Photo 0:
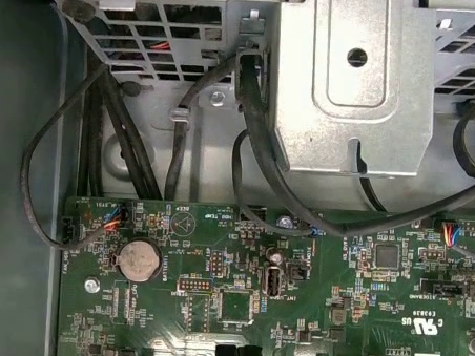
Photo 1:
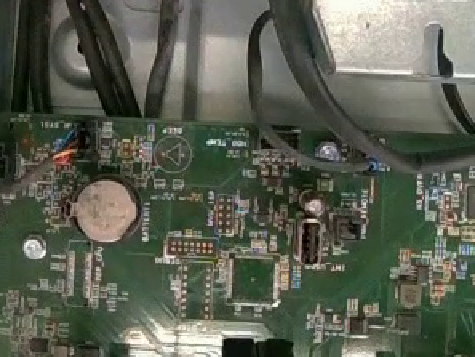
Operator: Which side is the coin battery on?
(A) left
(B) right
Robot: A
